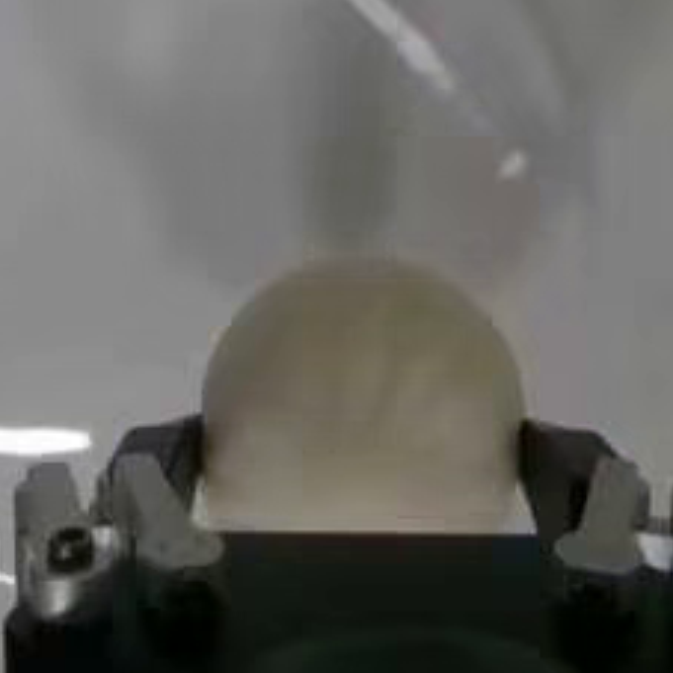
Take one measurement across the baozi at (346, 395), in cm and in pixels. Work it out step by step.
True size ≈ 7.6 cm
Endpoints: (203, 395), (523, 395)
Size in the image = 523 - 203 = 320 px
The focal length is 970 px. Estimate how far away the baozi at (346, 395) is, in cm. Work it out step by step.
Distance = focal length * true size / size in the image = 970 * 7.6 / 320 = 23.0 cm
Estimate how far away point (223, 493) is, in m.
0.224
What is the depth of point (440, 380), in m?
0.223
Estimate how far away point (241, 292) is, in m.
0.318
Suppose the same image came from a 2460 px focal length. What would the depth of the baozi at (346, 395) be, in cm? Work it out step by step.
Distance = focal length * true size / size in the image = 2460 * 7.6 / 320 = 58.4 cm
